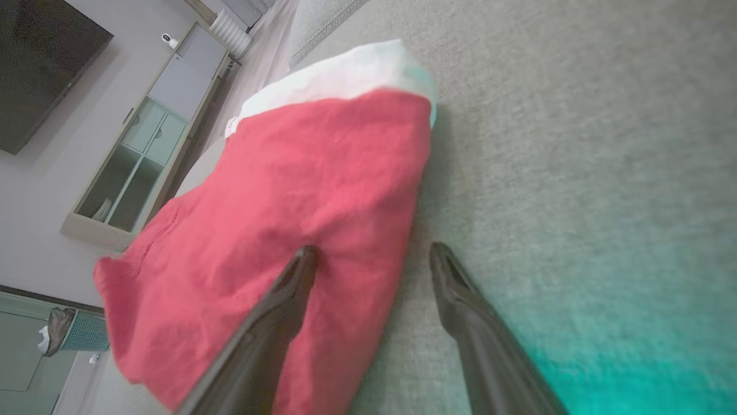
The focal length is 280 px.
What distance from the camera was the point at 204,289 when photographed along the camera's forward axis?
0.365 ft

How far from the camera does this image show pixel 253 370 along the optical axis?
6.3 cm

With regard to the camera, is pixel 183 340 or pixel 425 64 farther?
pixel 425 64

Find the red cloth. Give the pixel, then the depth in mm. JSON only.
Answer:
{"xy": [288, 190], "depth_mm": 103}

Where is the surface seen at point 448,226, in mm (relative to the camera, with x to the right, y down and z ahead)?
(27, -1, 97)

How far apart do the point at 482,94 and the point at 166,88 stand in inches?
108.21

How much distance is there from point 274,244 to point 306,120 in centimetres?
4.9

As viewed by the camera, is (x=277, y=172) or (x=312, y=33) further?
(x=312, y=33)

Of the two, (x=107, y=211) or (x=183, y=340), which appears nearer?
(x=183, y=340)

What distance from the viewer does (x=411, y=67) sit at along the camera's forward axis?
0.331 ft

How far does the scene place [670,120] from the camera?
0.067m

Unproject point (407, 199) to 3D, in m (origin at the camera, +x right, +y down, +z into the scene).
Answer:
(0.013, -0.010, 0.094)

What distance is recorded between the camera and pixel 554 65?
92 mm

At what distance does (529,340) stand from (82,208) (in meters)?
2.329

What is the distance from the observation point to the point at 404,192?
0.303 feet

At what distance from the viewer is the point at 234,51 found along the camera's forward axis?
2822mm

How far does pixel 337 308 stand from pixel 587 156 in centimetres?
8.6

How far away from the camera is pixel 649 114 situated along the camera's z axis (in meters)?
0.071
